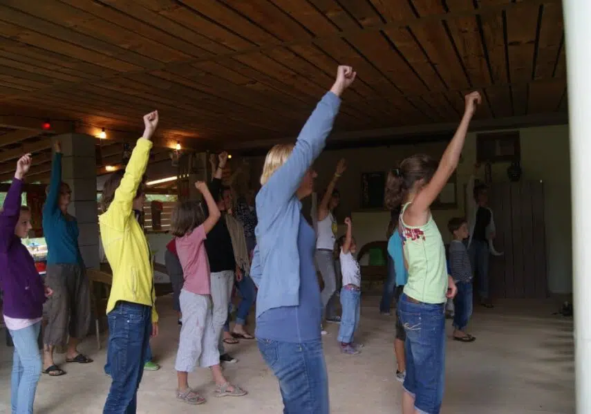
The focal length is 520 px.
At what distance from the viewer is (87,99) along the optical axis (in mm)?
5133

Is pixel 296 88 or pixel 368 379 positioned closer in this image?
pixel 368 379

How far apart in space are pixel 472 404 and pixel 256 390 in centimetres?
154

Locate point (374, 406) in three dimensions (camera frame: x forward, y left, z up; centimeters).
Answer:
(352, -54, -135)

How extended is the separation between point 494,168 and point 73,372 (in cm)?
630

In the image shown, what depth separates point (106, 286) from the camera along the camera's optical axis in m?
5.85

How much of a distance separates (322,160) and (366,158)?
35.4 inches

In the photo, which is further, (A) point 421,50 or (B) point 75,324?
(B) point 75,324

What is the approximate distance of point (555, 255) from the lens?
7.57m

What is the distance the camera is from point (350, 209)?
34.1ft

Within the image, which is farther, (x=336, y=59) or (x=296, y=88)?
(x=296, y=88)

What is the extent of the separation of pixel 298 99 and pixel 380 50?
1705 millimetres

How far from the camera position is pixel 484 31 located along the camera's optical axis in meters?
3.53

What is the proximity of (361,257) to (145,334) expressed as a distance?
282 inches

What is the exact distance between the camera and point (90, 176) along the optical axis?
21.3 feet

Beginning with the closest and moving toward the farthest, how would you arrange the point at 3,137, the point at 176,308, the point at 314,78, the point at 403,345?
the point at 403,345, the point at 314,78, the point at 176,308, the point at 3,137

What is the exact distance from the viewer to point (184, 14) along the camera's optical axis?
3000 mm

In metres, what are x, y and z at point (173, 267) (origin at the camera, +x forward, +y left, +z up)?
(5.66, 1.33, -0.66)

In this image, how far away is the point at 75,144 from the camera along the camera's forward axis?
6.29 meters

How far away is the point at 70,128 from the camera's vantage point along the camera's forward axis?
6258 mm

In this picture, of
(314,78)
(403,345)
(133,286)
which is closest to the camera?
(133,286)

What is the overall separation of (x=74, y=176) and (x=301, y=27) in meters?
4.12

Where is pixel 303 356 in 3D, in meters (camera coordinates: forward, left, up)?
(1.68, -0.03, -0.48)
